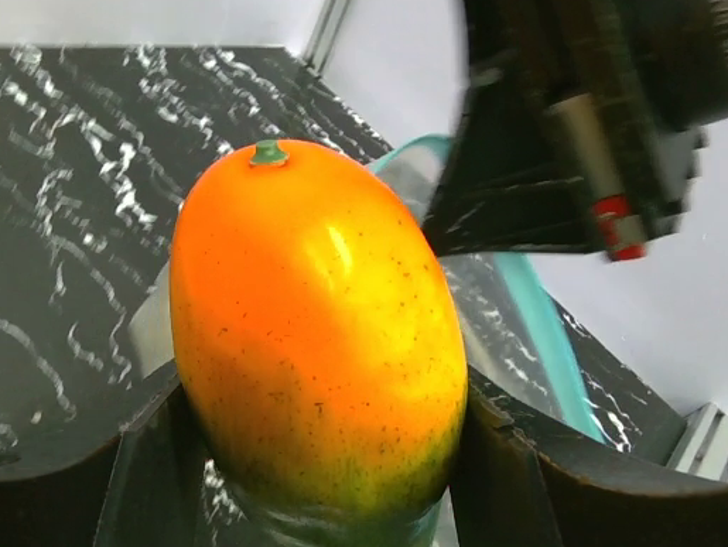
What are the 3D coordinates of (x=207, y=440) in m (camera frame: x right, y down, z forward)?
(-0.033, 0.035, 0.111)

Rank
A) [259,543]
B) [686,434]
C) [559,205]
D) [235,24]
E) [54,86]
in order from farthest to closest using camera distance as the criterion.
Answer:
[235,24], [686,434], [54,86], [259,543], [559,205]

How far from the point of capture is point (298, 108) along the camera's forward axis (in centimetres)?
73.0

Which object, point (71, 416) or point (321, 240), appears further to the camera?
point (71, 416)

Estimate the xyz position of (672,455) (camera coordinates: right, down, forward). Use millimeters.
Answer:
(319, 189, 573)

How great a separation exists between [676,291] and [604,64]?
60.3 centimetres

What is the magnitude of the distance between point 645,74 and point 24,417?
1.166 ft

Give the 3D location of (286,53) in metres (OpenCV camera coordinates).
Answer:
(-0.117, -0.328, 0.829)

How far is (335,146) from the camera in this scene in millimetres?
703

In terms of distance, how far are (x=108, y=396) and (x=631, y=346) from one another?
2.003 ft

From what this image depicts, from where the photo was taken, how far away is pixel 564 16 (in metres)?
0.13

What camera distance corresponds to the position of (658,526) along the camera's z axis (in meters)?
0.05

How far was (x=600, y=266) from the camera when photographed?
697mm

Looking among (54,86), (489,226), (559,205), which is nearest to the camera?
(559,205)

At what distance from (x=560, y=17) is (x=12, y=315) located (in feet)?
1.24

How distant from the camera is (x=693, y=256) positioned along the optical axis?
626 mm

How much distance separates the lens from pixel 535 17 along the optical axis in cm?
14.2

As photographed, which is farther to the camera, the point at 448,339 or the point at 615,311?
the point at 615,311

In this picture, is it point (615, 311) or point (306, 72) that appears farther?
point (306, 72)

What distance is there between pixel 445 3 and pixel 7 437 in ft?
2.26

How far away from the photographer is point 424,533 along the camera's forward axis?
120 mm

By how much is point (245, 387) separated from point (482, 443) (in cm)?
4.7

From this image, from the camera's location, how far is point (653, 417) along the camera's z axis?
594mm
